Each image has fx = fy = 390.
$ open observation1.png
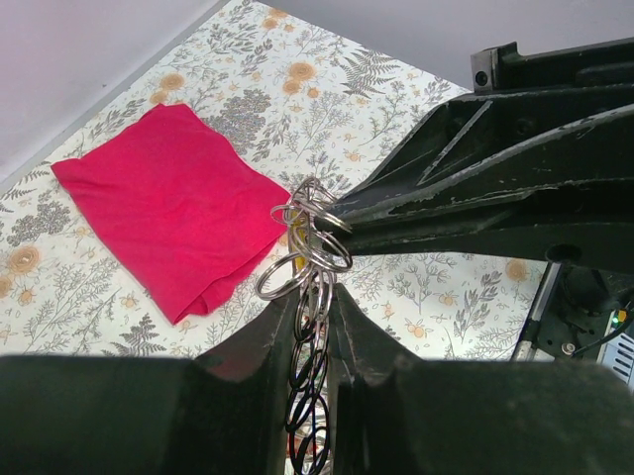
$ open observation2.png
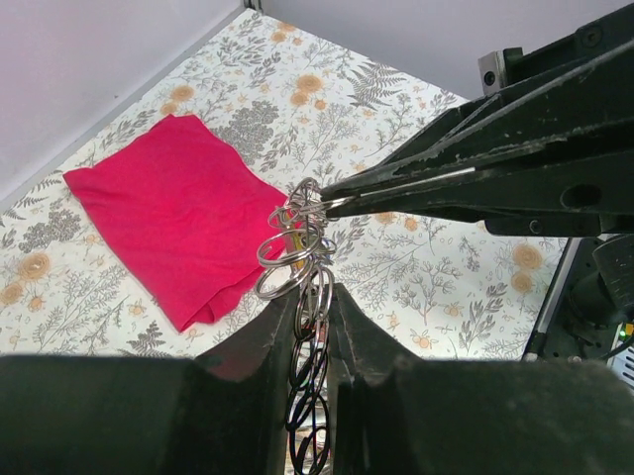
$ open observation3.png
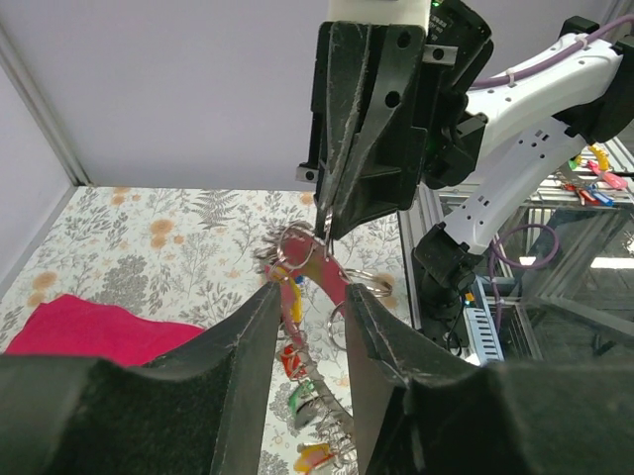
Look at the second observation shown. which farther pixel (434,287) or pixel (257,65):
Pixel (257,65).
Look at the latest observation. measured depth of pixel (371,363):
8 centimeters.
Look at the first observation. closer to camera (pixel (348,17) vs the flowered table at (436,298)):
The flowered table at (436,298).
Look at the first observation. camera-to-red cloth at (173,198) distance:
53 centimeters.
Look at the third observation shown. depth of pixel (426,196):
84 centimeters.
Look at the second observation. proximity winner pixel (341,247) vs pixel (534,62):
Pixel (534,62).
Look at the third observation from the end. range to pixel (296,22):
72 centimeters.
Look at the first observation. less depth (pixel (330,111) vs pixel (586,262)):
Pixel (586,262).
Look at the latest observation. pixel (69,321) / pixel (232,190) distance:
40 centimeters.
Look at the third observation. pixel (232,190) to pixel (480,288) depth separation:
17 centimeters.
